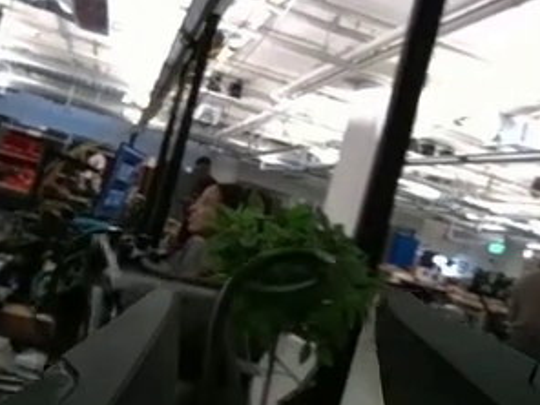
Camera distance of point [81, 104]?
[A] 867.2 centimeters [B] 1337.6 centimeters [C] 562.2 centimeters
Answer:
[C]
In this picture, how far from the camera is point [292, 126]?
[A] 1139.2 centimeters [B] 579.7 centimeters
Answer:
[B]
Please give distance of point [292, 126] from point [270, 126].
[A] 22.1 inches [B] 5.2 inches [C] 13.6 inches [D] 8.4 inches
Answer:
[D]
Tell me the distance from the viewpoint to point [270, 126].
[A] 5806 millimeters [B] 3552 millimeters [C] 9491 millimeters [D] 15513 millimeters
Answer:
[A]
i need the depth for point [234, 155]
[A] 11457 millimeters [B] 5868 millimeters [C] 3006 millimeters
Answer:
[B]
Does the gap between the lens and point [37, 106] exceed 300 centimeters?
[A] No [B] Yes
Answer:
[B]
